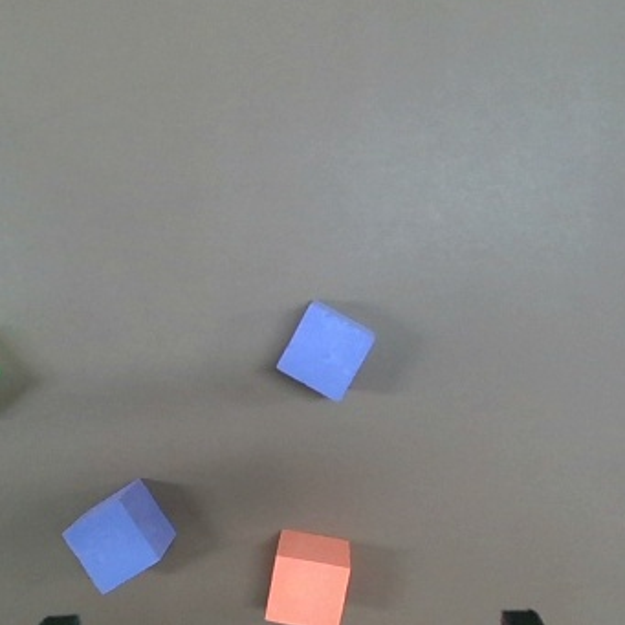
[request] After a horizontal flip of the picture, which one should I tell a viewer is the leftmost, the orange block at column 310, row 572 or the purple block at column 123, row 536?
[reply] the orange block
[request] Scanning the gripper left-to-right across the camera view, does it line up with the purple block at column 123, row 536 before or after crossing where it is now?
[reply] before
